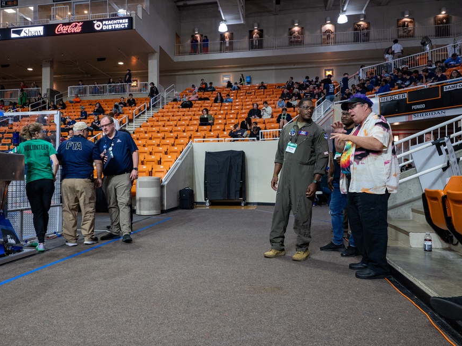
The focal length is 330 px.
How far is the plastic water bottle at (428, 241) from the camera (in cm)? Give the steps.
Opposite edges: (427, 232), (427, 251)
True span ~ 20.2 cm
Span in the image = 251 - 232 = 19 px
Depth = focal length * true span / span in the image = 330 * 20.2 / 19 = 350.8 cm
